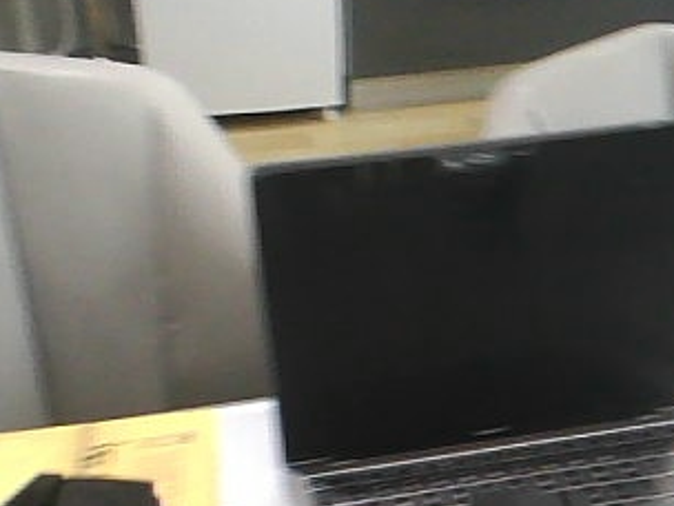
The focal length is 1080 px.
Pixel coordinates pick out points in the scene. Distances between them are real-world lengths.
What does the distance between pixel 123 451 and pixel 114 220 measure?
40.2 cm

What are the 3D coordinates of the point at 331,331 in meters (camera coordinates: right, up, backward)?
(-0.004, -0.050, -0.690)

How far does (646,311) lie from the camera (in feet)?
2.409

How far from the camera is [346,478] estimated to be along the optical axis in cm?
70.7

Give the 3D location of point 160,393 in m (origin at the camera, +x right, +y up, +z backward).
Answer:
(-0.174, -0.139, -1.064)

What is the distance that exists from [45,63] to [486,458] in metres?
0.563

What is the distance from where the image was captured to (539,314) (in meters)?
0.717

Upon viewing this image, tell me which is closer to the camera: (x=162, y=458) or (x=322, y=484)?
(x=162, y=458)

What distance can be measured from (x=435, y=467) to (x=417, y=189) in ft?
0.613

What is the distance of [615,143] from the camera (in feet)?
2.258

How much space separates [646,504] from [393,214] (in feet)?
0.792

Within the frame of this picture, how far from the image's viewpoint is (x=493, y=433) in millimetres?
740

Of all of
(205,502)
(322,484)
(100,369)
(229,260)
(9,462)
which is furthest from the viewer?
(100,369)

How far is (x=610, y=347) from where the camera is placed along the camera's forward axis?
0.737m

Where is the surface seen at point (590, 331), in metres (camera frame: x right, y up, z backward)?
(0.170, -0.053, -0.731)

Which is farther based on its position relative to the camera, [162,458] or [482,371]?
[482,371]

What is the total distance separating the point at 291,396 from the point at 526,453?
0.164 metres

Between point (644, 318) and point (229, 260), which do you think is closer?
point (644, 318)

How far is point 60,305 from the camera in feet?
3.379

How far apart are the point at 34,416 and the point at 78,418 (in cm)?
4.5

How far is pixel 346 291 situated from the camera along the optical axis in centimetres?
68.2

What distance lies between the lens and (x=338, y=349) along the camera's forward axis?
695 mm

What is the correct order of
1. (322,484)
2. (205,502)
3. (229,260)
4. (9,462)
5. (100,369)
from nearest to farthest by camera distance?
(205,502) → (9,462) → (322,484) → (229,260) → (100,369)
